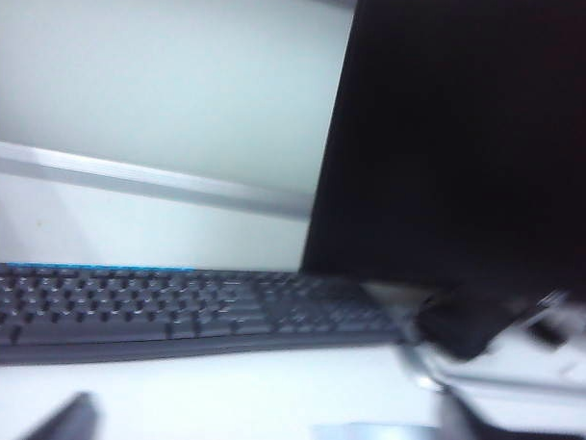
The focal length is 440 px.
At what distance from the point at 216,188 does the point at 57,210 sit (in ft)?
0.636

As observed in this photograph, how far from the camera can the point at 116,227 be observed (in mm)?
564

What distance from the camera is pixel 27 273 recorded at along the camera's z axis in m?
0.435

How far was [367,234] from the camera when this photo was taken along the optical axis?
0.415m

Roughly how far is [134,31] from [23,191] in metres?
0.230

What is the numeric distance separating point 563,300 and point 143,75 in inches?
21.21

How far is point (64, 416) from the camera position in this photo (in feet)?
0.280

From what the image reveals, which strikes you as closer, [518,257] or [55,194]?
[518,257]

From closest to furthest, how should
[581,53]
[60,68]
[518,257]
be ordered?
[581,53] < [518,257] < [60,68]

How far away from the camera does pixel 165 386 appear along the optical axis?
35.6cm

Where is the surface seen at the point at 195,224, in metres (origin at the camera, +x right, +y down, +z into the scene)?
(-0.127, 0.006, 0.577)

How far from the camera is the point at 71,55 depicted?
1.662 feet

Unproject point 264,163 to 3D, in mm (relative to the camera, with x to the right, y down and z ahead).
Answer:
(-38, -76, 583)

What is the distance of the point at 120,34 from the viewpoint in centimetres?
50.6

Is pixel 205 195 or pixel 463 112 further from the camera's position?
pixel 205 195

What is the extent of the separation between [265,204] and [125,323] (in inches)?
9.89

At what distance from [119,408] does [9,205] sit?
0.338 meters

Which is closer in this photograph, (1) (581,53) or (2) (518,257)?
(1) (581,53)

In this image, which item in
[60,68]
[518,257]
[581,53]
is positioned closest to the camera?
[581,53]

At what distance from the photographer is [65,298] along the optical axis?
1.339 ft

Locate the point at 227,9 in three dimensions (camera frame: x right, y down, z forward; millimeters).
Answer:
(-75, -244, 513)

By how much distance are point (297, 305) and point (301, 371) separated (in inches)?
3.17

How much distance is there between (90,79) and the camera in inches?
20.41
